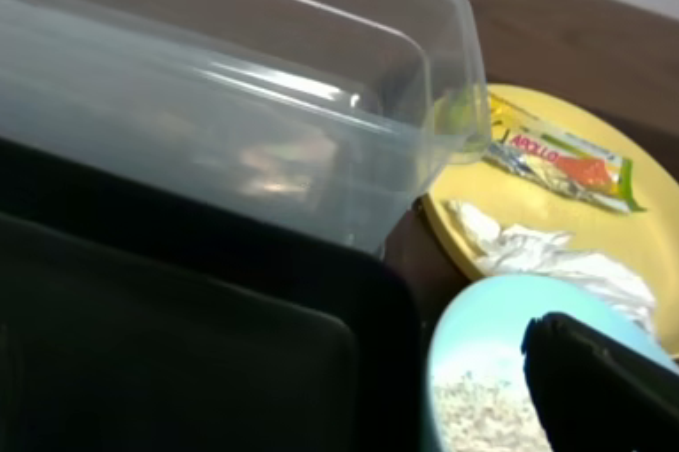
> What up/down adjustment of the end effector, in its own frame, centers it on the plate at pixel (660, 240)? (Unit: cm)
Down by 13.4 centimeters
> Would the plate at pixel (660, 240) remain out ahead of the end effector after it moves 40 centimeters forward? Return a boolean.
False
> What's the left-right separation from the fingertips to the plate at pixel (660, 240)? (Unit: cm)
Right by 24.0 centimeters
